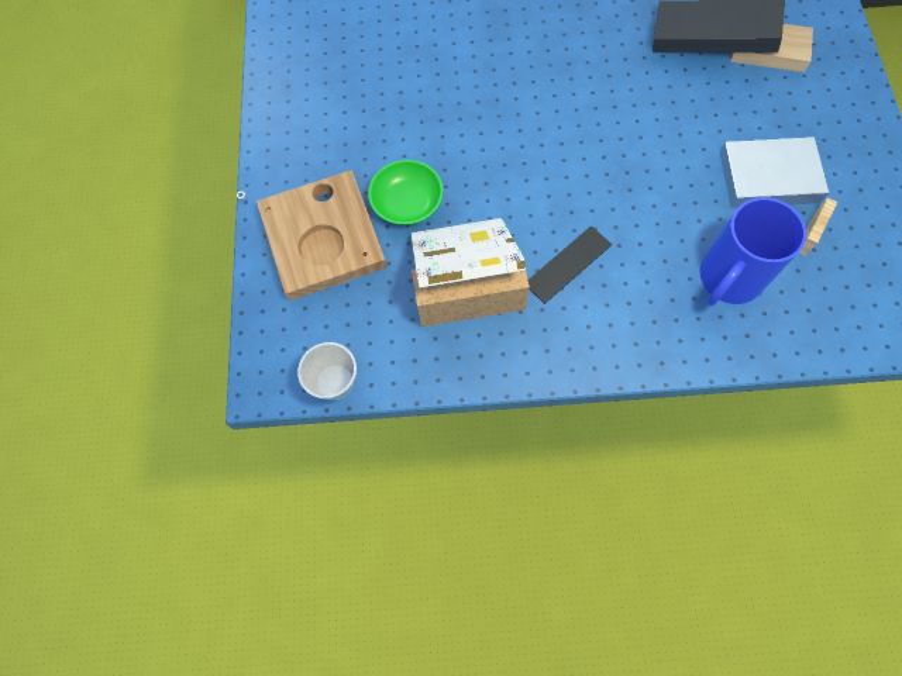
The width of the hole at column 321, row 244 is 5.4 cm.
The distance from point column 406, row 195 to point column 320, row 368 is 23.8 cm.
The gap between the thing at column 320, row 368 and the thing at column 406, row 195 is 16.6 cm.
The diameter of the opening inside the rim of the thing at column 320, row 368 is 5.6 cm.
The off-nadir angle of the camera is 21 deg.
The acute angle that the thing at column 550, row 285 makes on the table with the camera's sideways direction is 42 deg.
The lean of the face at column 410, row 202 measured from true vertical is 90 deg.
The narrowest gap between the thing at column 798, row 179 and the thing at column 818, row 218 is 1.2 cm.
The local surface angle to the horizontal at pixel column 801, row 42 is 0 deg.
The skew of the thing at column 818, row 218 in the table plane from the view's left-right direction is 58 deg.
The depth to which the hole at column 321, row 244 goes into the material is 1.2 cm.
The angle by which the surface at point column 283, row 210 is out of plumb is 90 deg.
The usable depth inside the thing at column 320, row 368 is 4.1 cm.
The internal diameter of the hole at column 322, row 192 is 2.5 cm.
